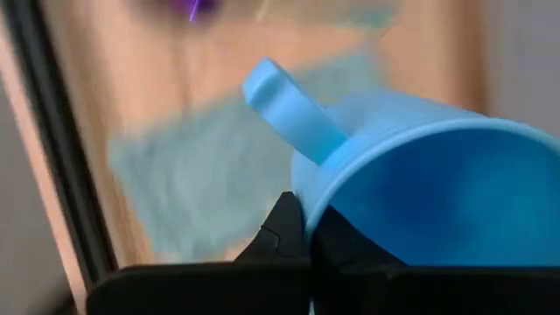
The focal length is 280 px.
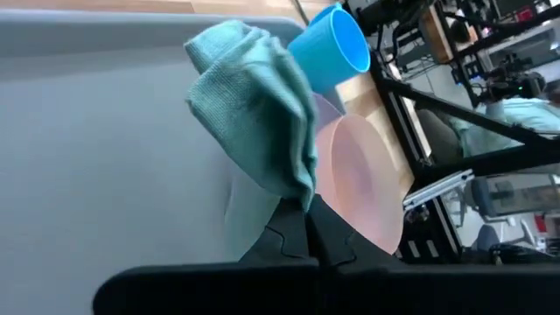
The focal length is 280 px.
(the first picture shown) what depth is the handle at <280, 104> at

82mm

